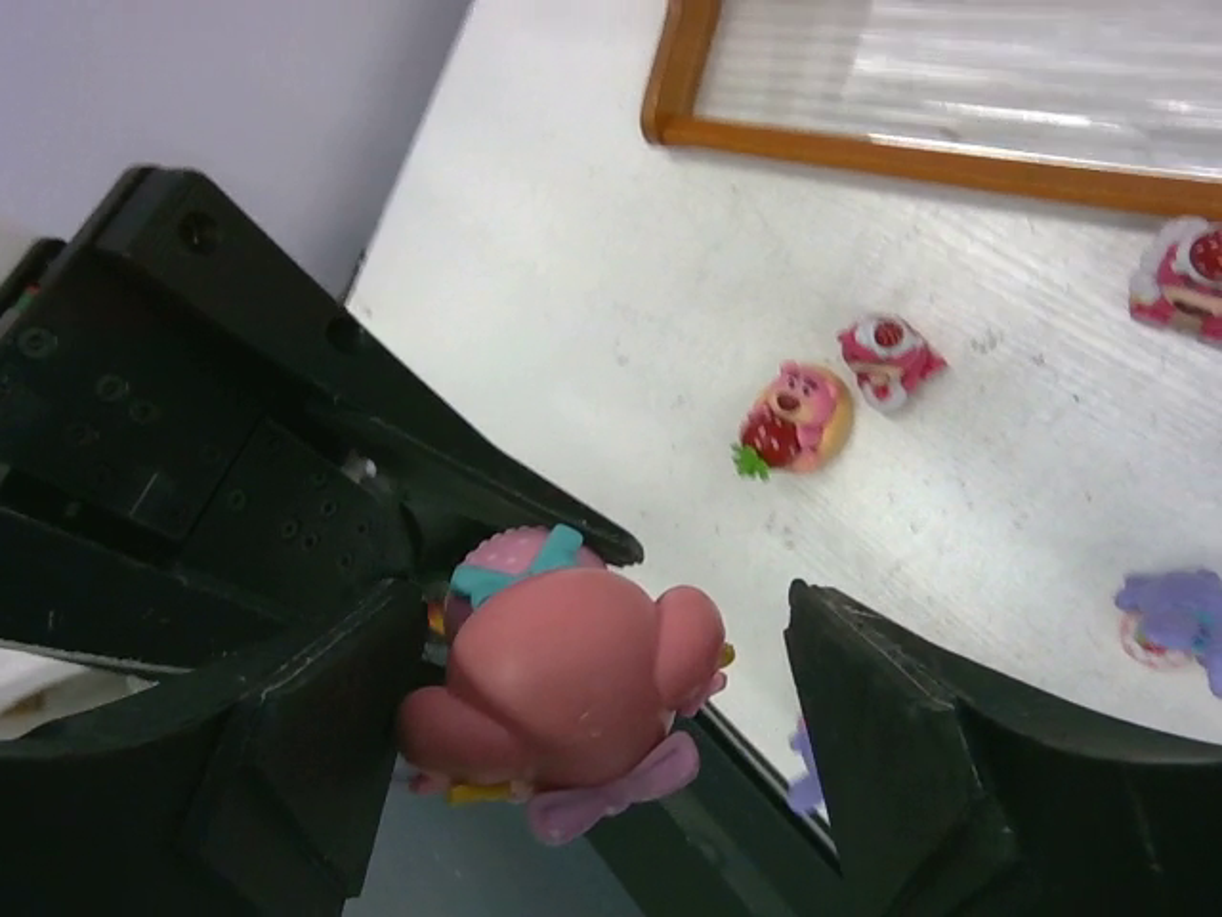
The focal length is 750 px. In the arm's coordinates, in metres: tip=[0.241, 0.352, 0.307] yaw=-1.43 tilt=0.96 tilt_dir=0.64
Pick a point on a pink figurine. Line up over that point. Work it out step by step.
Pink figurine: at (575, 669)
Spot straight below the gripper: (919, 461)
Gap right in the image ≈ 0.015 m, ignoring height (the point only appears left of the landing spot because of the viewpoint)
Gap up in the image ≈ -0.013 m
Image right, in the arm's axes = (cos(yaw), sin(yaw)) = (cos(-1.43), sin(-1.43)) = (0.140, -0.990)
Image up, in the arm's axes = (-sin(yaw), cos(yaw)) = (0.990, 0.140)
Move = gap right * image right + gap up * image up = 0.015 * (0.140, -0.990) + (-0.013) * (0.990, 0.140) = (-0.011, -0.017) m
New position = tip + move = (0.241, 0.352) + (-0.011, -0.017) = (0.230, 0.335) m
Length of the move = sqrt((-0.011)^2 + (-0.017)^2) = 0.02025 m
Lined up before the move (within 0.02 m)? 0.02025 >= 0.02, so no
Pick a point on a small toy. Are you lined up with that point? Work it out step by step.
Small toy: at (892, 362)
Spot straight below the gripper: (919, 461)
Gap right in the image ≈ -0.004 m
Gap up in the image ≈ 0.051 m
Image right, in the arm's axes = (cos(yaw), sin(yaw)) = (cos(-1.43), sin(-1.43)) = (0.140, -0.990)
Image up, in the arm's axes = (-sin(yaw), cos(yaw)) = (0.990, 0.140)
Move = gap right * image right + gap up * image up = -0.004 * (0.140, -0.990) + 0.051 * (0.990, 0.140) = (0.050, 0.011) m
New position = tip + move = (0.241, 0.352) + (0.050, 0.011) = (0.291, 0.363) m
Length of the move = sqrt(0.050^2 + 0.011^2) = 0.051 m
Lined up (within 0.02 m)? 0.051 >= 0.02, so no
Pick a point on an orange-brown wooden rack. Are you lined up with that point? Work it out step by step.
Orange-brown wooden rack: at (673, 123)
Spot straight below the gripper: (919, 461)
Gap right in the image ≈ -0.145 m
Gap up in the image ≈ 0.202 m
Image right, in the arm's axes = (cos(yaw), sin(yaw)) = (cos(-1.43), sin(-1.43)) = (0.140, -0.990)
Image up, in the arm's axes = (-sin(yaw), cos(yaw)) = (0.990, 0.140)
Move = gap right * image right + gap up * image up = -0.145 * (0.140, -0.990) + 0.202 * (0.990, 0.140) = (0.180, 0.172) m
New position = tip + move = (0.241, 0.352) + (0.180, 0.172) = (0.421, 0.524) m
Length of the move = sqrt(0.180^2 + 0.172^2) = 0.249 m
Lined up (within 0.02 m)? 0.249 >= 0.02, so no
